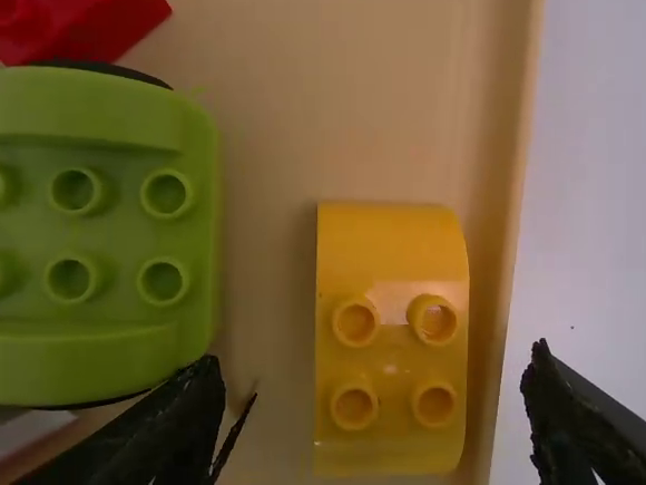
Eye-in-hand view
Q1. Say how the jaws should travel, in their own frame, to arrive at the small orange-yellow plastic block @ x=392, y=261. Measure in inches.
A1. right 0.2 in; up 1.0 in; forward 0.3 in

